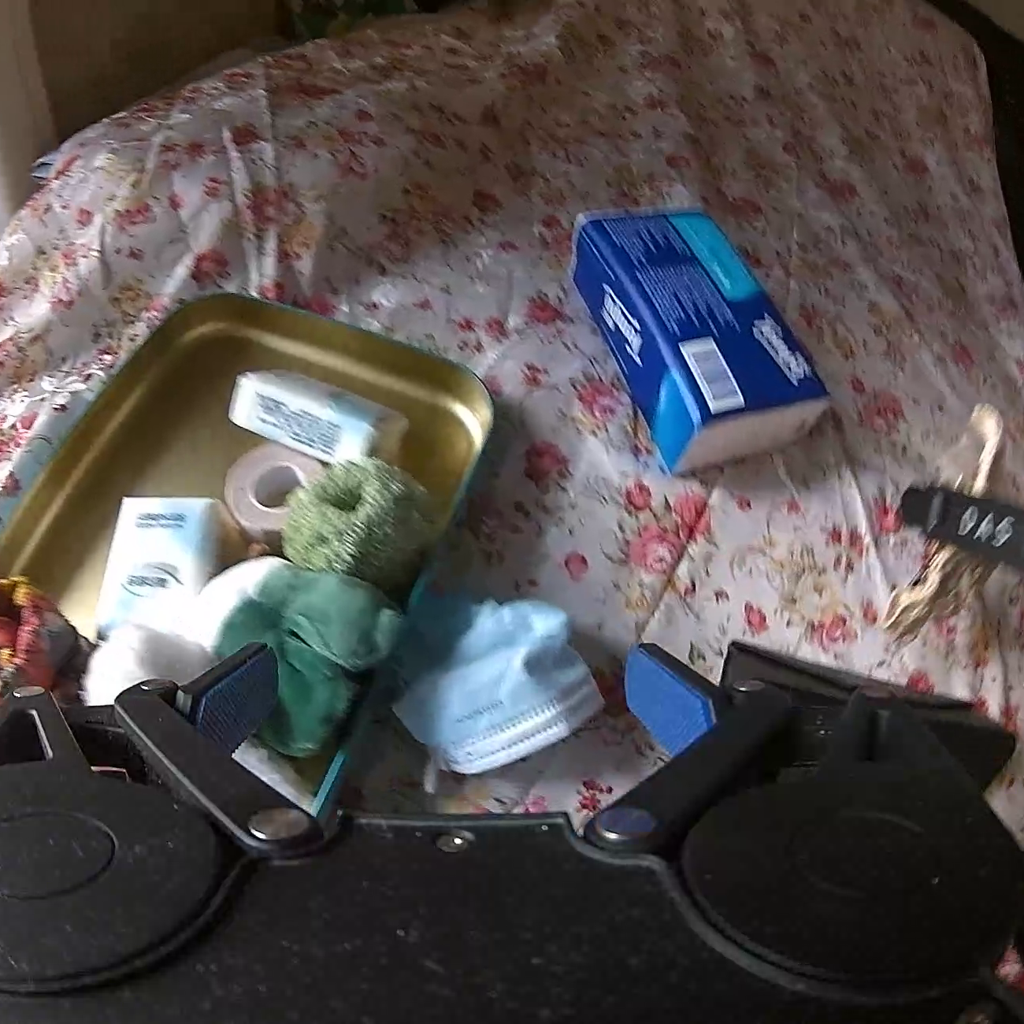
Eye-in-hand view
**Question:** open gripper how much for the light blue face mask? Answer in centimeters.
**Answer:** 8 centimetres

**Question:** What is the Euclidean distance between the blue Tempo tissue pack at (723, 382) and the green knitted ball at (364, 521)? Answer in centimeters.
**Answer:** 18 centimetres

